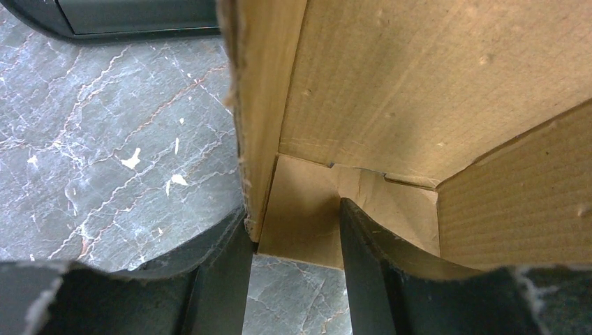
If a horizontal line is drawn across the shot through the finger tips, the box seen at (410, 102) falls above it.
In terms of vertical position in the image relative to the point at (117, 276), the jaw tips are further up.
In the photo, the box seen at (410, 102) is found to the right of the gripper.
